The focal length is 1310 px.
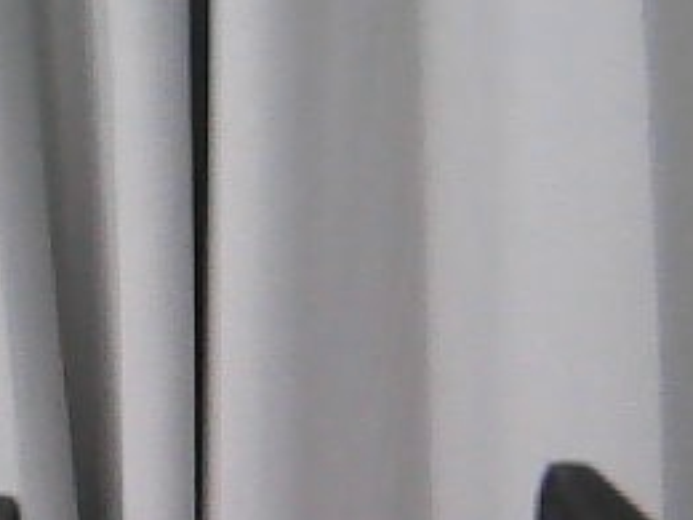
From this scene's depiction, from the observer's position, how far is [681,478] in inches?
26.96

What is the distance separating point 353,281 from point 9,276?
17.5 centimetres

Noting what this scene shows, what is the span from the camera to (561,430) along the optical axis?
0.69 m

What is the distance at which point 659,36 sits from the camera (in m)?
0.66

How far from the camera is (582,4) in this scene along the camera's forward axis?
655mm

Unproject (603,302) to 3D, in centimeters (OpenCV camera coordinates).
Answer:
(12.8, 2.1, 66.9)

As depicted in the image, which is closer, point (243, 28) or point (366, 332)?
point (243, 28)

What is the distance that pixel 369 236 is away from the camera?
684mm

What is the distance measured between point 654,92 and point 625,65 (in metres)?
0.02

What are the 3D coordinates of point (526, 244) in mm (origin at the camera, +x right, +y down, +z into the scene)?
(92, -8, 681)

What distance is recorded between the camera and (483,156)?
2.246ft

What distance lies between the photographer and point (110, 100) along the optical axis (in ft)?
2.11

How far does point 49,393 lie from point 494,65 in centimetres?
28.1

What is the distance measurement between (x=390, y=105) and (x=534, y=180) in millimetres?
83

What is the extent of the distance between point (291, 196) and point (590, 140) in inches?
5.95

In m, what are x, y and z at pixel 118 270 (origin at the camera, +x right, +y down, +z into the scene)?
(-0.113, 0.005, 0.647)

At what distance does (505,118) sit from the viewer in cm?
67.7

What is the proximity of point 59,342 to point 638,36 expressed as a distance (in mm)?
327

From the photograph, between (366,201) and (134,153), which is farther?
(366,201)

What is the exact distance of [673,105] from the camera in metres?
0.67

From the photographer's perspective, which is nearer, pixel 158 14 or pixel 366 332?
pixel 158 14
